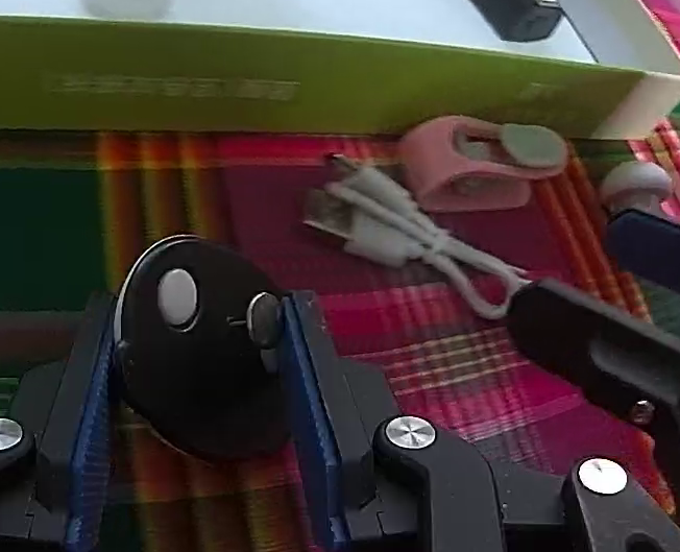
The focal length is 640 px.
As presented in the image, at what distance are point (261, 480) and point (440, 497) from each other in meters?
0.058

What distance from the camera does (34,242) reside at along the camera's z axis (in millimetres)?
128

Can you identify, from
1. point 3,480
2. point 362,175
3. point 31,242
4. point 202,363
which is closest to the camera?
point 3,480

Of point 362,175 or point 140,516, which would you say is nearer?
point 140,516

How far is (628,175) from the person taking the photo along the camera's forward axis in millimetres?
189

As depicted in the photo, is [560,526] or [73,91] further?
[73,91]

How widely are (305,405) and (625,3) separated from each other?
22.0cm

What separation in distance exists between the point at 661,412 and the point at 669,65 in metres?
0.161

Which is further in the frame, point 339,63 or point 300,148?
point 300,148

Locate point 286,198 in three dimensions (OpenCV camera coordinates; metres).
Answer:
(-0.013, -0.019, 0.159)

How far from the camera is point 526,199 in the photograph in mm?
187

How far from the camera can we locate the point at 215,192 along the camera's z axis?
151 millimetres

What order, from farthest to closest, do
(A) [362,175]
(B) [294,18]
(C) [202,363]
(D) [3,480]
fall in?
1. (B) [294,18]
2. (A) [362,175]
3. (C) [202,363]
4. (D) [3,480]

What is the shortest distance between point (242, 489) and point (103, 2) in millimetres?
129

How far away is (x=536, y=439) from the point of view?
0.505ft

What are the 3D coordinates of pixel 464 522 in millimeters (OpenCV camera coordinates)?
(16, 30, 72)

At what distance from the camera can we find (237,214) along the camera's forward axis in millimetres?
151

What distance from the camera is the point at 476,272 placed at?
0.170 meters

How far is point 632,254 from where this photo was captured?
16.8 centimetres

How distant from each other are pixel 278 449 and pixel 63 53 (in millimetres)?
90

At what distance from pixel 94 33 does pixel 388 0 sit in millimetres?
130

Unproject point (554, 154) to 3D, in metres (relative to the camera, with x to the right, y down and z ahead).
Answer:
(0.061, -0.031, 0.172)

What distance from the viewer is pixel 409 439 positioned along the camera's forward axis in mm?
86
